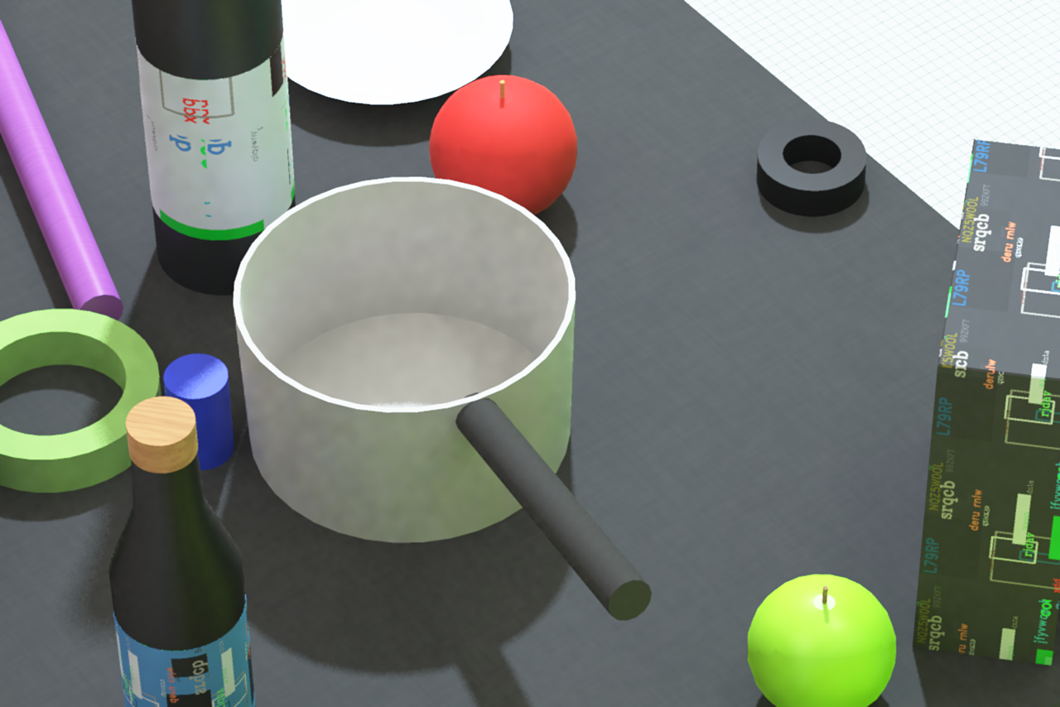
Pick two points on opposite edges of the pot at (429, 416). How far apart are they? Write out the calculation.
True size ≈ 16.5 cm
Opposite edges: (255, 459), (571, 382)
Size in the image = √((571 - 255)² + (459 - 382)²) = 325 px
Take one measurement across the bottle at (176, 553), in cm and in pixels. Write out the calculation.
True size ≈ 5.7 cm
Opposite edges: (110, 560), (239, 548)
Size in the image = √((239 - 110)² + (560 - 548)²) = 130 px
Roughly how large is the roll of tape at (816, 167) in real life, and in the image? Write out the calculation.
True size ≈ 5.9 cm
Opposite edges: (757, 167), (865, 167)
Size in the image = 865 - 757 = 108 px
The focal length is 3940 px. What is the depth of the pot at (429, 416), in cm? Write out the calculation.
Depth = focal length × true size / size in the image = 3940 × 16.5 / 325 = 200.0 cm
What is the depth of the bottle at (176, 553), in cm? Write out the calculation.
Depth = focal length × true size / size in the image = 3940 × 5.7 / 130 = 172.8 cm
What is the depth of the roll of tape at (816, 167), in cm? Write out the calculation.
Depth = focal length × true size / size in the image = 3940 × 5.9 / 108 = 215.2 cm
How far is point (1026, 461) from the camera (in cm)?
181.2
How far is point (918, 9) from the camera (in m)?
3.623
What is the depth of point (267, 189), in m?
2.058
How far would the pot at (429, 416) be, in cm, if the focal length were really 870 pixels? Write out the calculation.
Depth = focal length × true size / size in the image = 870 × 16.5 / 325 = 44.2 cm
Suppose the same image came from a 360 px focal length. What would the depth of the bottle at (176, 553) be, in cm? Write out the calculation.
Depth = focal length × true size / size in the image = 360 × 5.7 / 130 = 15.8 cm
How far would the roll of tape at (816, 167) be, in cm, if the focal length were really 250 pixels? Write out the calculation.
Depth = focal length × true size / size in the image = 250 × 5.9 / 108 = 13.7 cm
